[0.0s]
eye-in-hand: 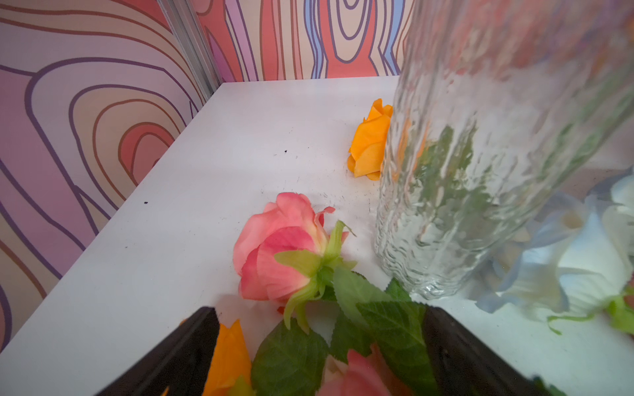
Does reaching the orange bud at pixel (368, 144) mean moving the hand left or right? Right.
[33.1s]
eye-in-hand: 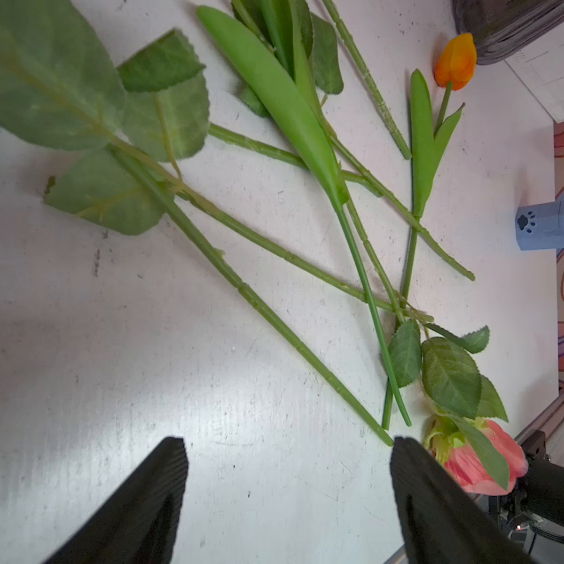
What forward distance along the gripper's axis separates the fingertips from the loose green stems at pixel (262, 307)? 3 inches.
